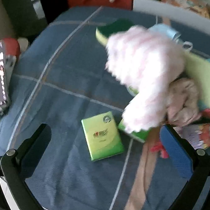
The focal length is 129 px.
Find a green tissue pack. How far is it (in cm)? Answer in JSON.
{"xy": [102, 138], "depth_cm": 16.7}
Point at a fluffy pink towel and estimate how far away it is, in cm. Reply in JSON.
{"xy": [145, 70], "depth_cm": 13.6}
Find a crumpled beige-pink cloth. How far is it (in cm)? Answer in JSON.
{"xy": [183, 101], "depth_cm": 16.8}
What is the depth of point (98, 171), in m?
0.161
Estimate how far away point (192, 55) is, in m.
0.152
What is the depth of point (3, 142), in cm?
17.5
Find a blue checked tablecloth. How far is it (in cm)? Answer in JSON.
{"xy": [68, 78], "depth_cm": 24.1}
